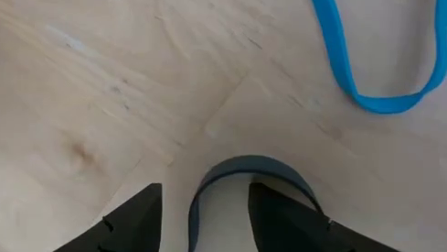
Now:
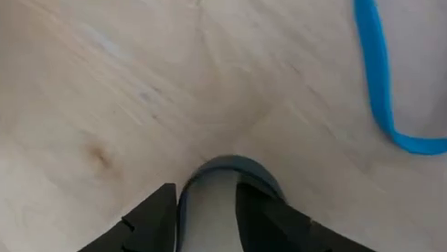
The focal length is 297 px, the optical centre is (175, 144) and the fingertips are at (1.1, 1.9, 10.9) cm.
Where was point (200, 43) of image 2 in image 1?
[161, 30]
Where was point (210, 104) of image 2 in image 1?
[179, 88]
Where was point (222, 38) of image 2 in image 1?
[181, 22]
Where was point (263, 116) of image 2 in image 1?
[231, 94]
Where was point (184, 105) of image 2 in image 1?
[153, 94]
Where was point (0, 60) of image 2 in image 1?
out of view
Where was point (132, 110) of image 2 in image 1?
[105, 104]
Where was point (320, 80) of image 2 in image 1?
[280, 51]
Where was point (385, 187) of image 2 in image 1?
[357, 150]
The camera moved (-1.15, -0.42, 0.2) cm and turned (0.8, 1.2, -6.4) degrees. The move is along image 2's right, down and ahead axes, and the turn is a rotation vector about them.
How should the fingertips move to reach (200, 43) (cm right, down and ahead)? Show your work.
In image 1: (161, 30)
Lens distortion: small
Corrected for the turn = (161, 30) rotated by (-0.8, -1.2, 6.4) degrees = (167, 33)
Parallax in x = 167 − 200 = -33 px
Pixels from centre = 167 − 175 = -8 px
Depth = (focal length × move right − pixels from centre × move ahead) / parallax = (297 × (-1.15) − (-8) × 0.2) / (-33) = (-341.55 − (-1.6)) / (-33) = -339.95 / (-33) = 10.3 cm
Right of the camera = (x − centre x) × depth / focal length = (200 − 175) × 10.3 / 297 = 0.9 cm
Down from the camera = (y − centre y) × depth / focal length = (43 − 144) × 10.3 / 297 = -3.5 cm
Offset = (right, down, depth) − fingertips = (0.9, -3.5, 10.3) − (1.1, 1.9, 10.9) = (-0.2, -5.4, -0.6) cm
Is that point where the fingertips would close? no
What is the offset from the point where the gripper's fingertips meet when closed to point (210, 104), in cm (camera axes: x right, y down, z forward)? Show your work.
In image 1: (179, 88)
Lens distortion: small
Corrected for the turn = (179, 88) rotated by (-0.8, -1.2, 6.4) degrees = (179, 93)
Parallax in x = 179 − 210 = -31 px
Pixels from centre = 179 − 175 = 4 px
Depth = (focal length × move right − pixels from centre × move ahead) / parallax = (297 × (-1.15) − 4 × 0.2) / (-31) = (-341.55 − 0.8) / (-31) = -342.35 / (-31) = 11.0 cm
Right of the camera = (x − centre x) × depth / focal length = (210 − 175) × 11.0 / 297 = 1.3 cm
Down from the camera = (y − centre y) × depth / focal length = (104 − 144) × 11.0 / 297 = -1.5 cm
Offset = (right, down, depth) − fingertips = (1.3, -1.5, 11.0) − (1.1, 1.9, 10.9) = (0.2, -3.4, 0.1) cm
Is that point where the fingertips would close? no
